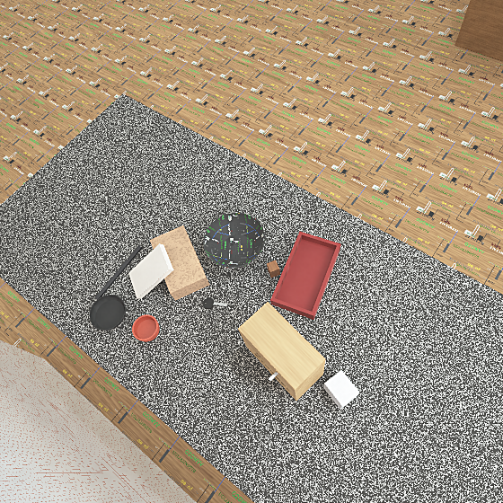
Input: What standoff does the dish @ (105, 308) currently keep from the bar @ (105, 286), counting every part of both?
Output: 0.4 in
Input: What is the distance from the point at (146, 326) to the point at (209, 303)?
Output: 5.1 in
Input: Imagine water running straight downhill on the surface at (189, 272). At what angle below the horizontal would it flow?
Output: 0°
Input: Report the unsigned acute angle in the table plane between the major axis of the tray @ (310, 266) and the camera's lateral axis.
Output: 67°
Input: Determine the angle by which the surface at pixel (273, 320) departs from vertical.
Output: 90°
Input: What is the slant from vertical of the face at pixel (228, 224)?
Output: 36°
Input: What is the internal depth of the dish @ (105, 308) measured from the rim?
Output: 0.5 in
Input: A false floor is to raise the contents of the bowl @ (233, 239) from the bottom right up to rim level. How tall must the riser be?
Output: 1.6 in
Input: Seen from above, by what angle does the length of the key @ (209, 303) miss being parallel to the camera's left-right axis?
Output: 8°
